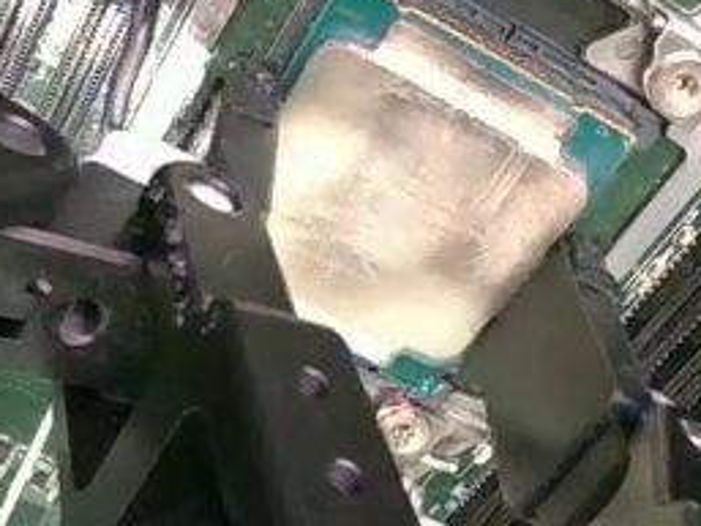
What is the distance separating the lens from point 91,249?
4.01 inches

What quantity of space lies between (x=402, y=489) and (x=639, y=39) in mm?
86

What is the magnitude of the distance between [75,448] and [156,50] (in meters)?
0.063

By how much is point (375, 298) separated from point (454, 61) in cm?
3.5

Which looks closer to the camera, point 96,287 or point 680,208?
point 96,287

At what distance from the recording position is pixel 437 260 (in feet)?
0.494

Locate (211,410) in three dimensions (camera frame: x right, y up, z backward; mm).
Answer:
(-11, -12, -86)

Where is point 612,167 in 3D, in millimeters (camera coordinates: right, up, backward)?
(36, 13, -152)

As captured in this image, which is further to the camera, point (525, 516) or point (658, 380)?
point (658, 380)

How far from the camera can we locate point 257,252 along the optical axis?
108 mm

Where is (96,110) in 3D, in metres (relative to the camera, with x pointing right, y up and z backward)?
(-0.035, 0.021, -0.151)

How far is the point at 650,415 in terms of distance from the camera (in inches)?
4.83

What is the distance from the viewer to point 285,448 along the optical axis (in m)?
0.078

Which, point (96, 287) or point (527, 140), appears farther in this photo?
point (527, 140)

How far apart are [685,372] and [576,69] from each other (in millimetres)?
57

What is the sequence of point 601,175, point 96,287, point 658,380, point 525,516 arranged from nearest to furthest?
point 96,287 < point 525,516 < point 601,175 < point 658,380

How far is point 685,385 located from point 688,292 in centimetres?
1.8

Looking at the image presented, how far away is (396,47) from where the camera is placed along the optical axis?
13.8 centimetres

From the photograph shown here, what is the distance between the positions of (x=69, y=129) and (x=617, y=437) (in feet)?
0.280

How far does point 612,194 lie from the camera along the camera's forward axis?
158 mm

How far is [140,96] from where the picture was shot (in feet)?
0.492

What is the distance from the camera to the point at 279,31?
0.144m

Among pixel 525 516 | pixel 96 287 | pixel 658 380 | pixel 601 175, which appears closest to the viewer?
pixel 96 287
